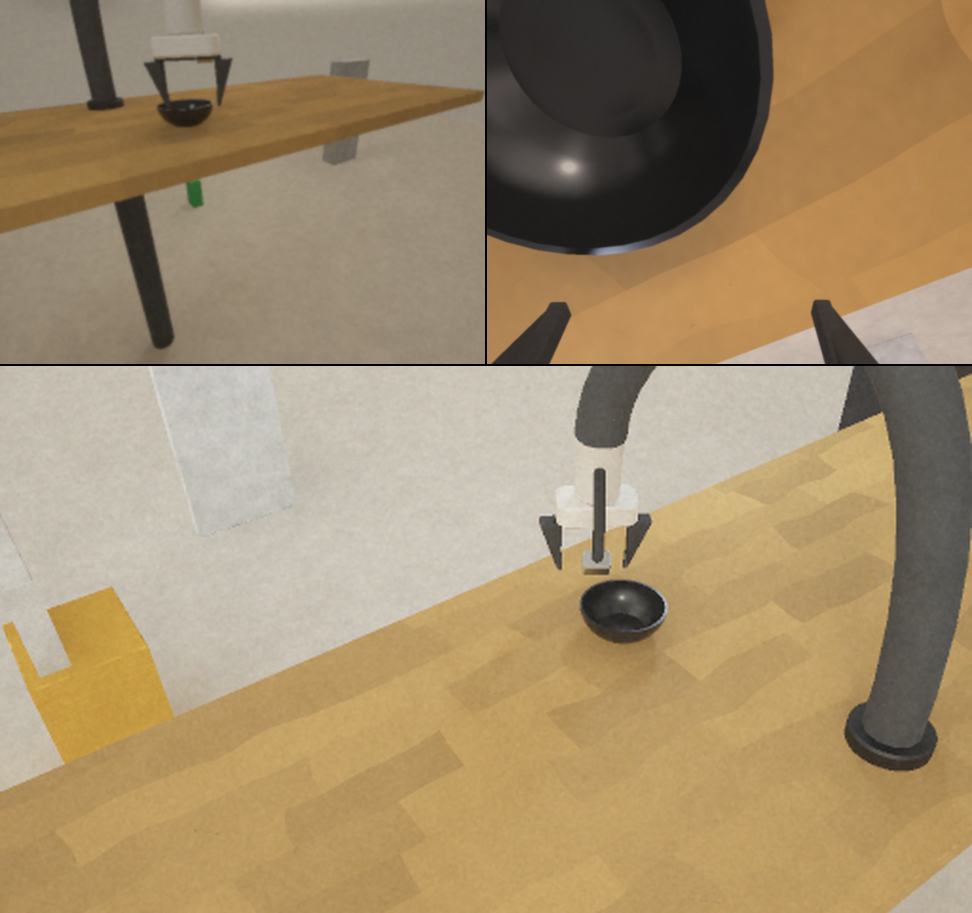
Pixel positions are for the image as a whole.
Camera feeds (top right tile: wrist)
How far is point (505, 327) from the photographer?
0.18 meters

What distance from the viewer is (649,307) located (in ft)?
0.58

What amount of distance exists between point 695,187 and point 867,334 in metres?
2.16

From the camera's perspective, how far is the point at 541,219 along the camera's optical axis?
101 mm

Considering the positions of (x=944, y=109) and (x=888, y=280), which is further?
(x=888, y=280)

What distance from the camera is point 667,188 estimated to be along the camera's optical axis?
0.11 metres

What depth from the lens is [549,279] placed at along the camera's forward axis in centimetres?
16.2

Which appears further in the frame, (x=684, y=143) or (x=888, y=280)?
(x=888, y=280)

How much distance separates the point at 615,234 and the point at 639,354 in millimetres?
142

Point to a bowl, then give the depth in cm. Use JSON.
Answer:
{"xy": [603, 101], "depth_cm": 10.8}

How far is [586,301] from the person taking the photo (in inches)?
6.81

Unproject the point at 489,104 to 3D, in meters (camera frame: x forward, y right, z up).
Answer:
(0.100, -0.080, 0.026)

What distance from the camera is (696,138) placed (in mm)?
105

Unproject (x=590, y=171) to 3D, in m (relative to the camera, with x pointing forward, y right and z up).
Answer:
(0.113, -0.052, 0.004)

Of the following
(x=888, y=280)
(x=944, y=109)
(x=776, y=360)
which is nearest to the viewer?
(x=944, y=109)

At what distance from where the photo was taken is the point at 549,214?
10.3cm

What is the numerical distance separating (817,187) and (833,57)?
0.178ft

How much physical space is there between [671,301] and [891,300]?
6.139 ft
